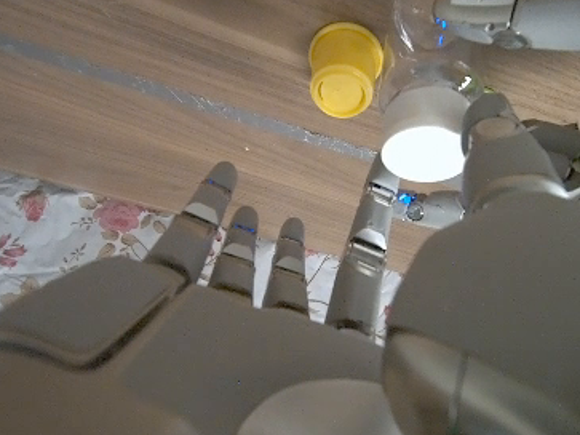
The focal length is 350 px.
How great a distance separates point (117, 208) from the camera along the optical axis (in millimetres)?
555

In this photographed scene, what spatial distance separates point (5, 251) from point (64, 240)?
0.065m

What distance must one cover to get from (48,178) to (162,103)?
28.0 centimetres

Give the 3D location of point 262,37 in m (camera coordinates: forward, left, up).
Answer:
(0.265, 0.018, 0.120)

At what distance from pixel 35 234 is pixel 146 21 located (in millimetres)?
377

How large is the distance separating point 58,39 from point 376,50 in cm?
25.0

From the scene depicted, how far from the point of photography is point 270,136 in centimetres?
35.5

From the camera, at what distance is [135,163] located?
17.62 inches

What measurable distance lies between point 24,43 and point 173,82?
0.387 feet

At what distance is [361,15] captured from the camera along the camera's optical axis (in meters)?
0.234

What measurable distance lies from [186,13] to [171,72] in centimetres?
5.9

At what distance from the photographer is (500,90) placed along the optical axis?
0.259 m

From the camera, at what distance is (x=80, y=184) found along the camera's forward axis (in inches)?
20.62

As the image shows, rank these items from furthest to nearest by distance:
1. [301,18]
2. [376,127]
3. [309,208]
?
[309,208], [376,127], [301,18]

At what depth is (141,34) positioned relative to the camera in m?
0.285

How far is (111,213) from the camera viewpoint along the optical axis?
552mm

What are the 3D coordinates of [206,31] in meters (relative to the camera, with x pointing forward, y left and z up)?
(0.270, 0.059, 0.125)

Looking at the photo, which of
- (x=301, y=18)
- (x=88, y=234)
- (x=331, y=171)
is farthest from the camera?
(x=88, y=234)

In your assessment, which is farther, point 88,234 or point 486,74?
point 88,234

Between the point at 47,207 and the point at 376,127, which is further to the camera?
the point at 47,207

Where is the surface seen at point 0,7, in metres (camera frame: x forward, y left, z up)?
(0.289, 0.211, 0.143)

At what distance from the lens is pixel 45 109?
38.8 centimetres
